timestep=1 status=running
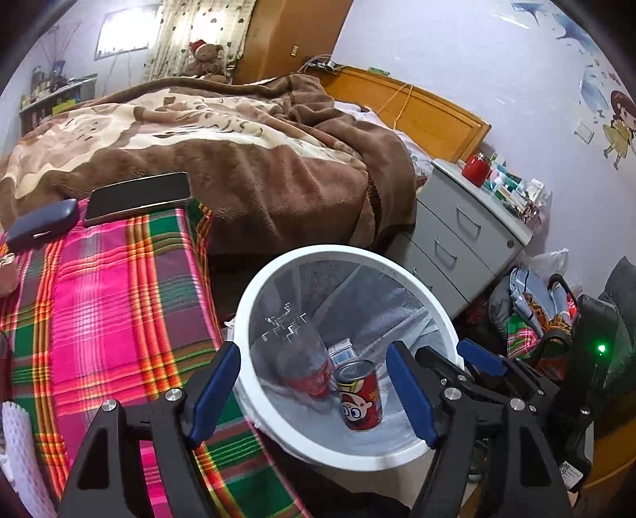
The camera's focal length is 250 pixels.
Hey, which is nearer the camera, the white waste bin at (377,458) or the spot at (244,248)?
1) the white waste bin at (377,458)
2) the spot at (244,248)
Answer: 1) the white waste bin at (377,458)
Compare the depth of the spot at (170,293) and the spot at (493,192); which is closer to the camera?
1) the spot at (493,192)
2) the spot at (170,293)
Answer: 2) the spot at (170,293)
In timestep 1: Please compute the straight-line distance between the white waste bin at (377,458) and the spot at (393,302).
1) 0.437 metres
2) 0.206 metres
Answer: 2) 0.206 metres
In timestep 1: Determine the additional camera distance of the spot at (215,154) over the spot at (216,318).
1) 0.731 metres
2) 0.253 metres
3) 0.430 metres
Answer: 2) 0.253 metres
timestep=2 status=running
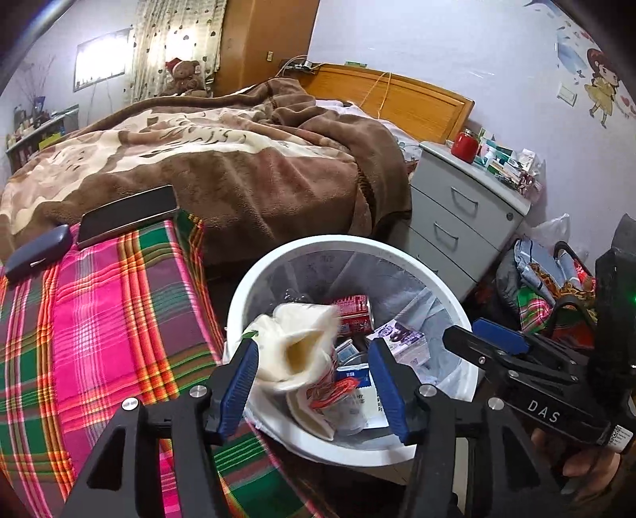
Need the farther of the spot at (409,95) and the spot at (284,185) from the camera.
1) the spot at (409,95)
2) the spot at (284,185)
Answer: 1) the spot at (409,95)
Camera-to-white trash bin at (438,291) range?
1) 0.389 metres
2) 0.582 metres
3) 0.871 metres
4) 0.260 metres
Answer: 4) 0.260 metres
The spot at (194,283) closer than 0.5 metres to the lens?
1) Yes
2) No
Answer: 1) Yes
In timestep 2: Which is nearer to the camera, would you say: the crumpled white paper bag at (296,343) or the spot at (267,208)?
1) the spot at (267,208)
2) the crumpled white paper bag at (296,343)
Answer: 2) the crumpled white paper bag at (296,343)
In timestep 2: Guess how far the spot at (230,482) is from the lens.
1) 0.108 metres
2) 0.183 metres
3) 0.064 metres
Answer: 1) 0.108 metres
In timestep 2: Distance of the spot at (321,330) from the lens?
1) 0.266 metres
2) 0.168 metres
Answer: 2) 0.168 metres
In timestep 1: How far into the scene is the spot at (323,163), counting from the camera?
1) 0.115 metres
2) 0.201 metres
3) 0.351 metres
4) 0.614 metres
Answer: 4) 0.614 metres
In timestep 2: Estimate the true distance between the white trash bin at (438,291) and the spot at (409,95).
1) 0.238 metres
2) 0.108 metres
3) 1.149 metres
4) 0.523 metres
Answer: 3) 1.149 metres
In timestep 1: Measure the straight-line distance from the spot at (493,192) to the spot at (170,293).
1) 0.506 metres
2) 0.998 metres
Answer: 2) 0.998 metres
